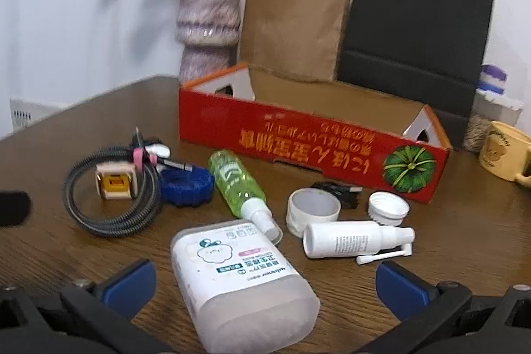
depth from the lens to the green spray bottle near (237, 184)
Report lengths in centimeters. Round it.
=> 30 centimeters
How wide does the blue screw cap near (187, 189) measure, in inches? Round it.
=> 2 inches
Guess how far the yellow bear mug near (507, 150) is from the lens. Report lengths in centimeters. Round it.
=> 46 centimeters
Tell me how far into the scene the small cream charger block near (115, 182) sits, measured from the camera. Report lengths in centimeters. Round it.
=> 29 centimeters
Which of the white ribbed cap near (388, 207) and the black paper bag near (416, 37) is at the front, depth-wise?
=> The white ribbed cap
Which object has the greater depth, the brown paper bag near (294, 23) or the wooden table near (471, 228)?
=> The brown paper bag
